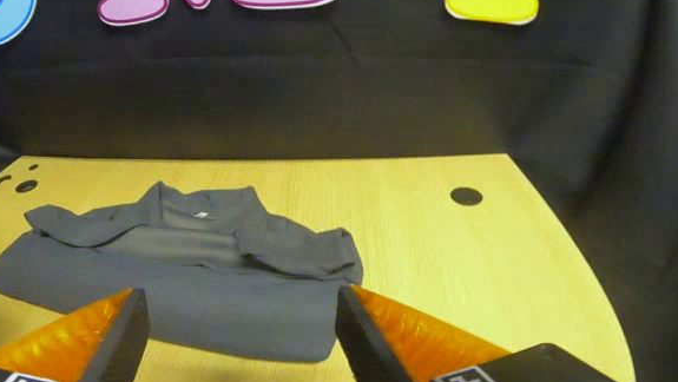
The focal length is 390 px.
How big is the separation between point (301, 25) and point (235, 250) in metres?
0.36

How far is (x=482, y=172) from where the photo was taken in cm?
67.1

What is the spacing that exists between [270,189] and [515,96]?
1.567ft

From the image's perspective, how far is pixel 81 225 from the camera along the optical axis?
1.555ft

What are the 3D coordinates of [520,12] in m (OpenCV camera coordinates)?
(0.314, -0.292, 0.495)

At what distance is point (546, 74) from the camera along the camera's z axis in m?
0.59

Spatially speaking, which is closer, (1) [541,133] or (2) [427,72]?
(2) [427,72]

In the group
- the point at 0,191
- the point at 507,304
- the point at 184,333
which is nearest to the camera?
the point at 184,333

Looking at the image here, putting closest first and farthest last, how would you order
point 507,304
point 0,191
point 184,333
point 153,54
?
1. point 184,333
2. point 507,304
3. point 153,54
4. point 0,191

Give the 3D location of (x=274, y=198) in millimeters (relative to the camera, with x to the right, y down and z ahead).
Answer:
(-103, 15, 603)

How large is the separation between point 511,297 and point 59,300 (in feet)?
1.79

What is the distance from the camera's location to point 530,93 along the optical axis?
619 mm

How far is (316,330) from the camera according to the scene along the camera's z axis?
0.36m

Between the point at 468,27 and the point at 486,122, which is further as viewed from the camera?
the point at 486,122

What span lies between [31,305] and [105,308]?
0.39m

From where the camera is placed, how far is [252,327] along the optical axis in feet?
1.16

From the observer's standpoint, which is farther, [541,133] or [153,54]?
[541,133]

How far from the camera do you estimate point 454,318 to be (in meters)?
0.40

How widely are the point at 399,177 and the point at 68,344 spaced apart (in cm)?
60.6

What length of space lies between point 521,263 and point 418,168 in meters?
0.29

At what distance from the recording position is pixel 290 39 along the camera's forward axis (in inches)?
19.75

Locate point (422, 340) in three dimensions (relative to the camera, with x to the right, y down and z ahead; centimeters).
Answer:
(3.1, 5.6, 11.6)

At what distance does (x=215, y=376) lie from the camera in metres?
0.33
